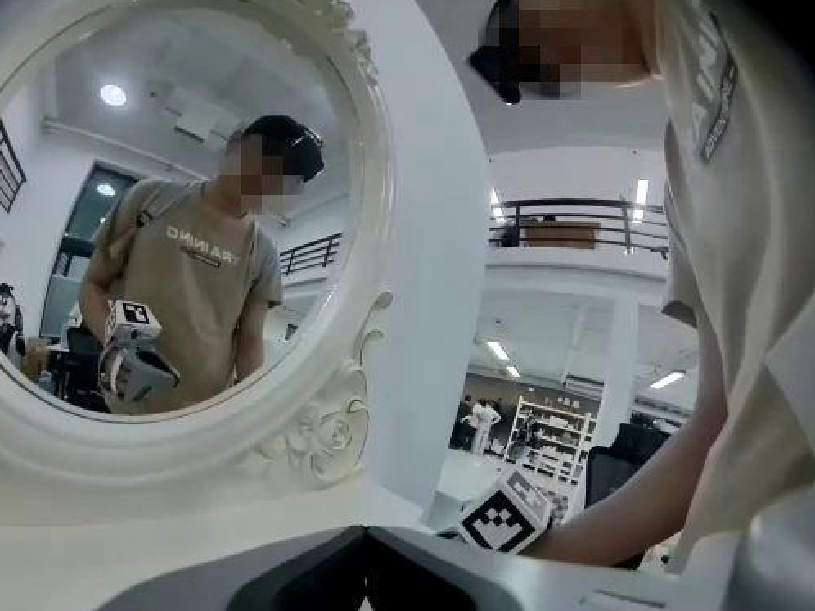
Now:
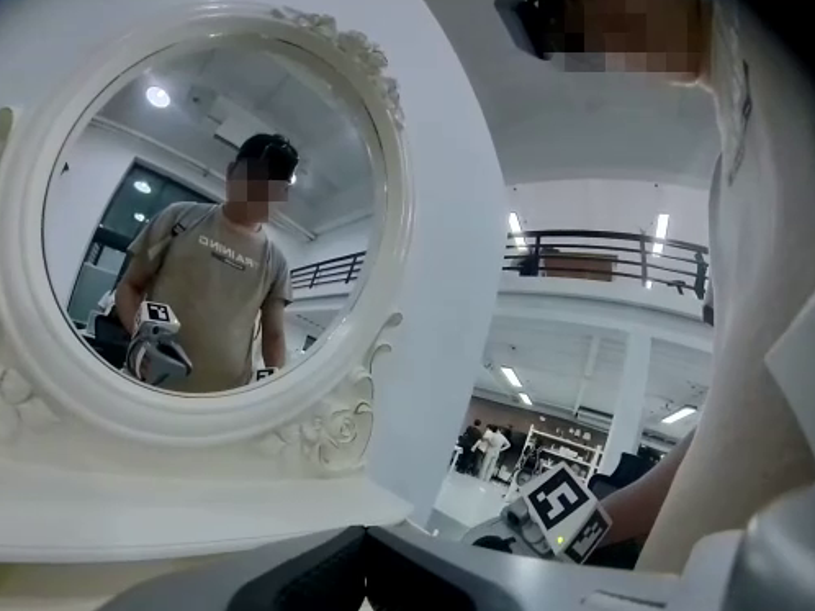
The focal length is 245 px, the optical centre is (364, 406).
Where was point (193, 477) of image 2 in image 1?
[169, 514]
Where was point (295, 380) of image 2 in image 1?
[275, 383]
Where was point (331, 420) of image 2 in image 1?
[321, 425]
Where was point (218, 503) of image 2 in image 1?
[200, 544]
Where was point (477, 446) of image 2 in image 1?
[467, 420]
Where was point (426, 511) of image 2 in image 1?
[428, 502]
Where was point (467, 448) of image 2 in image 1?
[458, 424]
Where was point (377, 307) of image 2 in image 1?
[361, 290]
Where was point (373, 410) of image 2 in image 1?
[368, 406]
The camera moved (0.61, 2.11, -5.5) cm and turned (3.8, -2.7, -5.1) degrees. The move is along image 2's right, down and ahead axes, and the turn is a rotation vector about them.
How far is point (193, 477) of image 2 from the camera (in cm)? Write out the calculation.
Same point in image 1: (169, 514)
Lens distortion: too large to triangulate
Depth ~ 26.5 cm
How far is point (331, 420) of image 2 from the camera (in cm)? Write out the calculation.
Same point in image 1: (321, 425)
Lens distortion: small
Corrected for the turn = (321, 425) rotated by (-3.8, 2.7, 5.1) degrees = (330, 438)
Disparity in y = 438 - 420 = 18 px
Pixels from centre = 438 - 406 = 32 px
Depth = (focal length * move down - pixels from centre * move ahead) / disparity = (245 * 2.11 - 32 * (-5.5)) / 18 = (516.95 - (-176)) / 18 = 692.95 / 18 = 38.5 cm
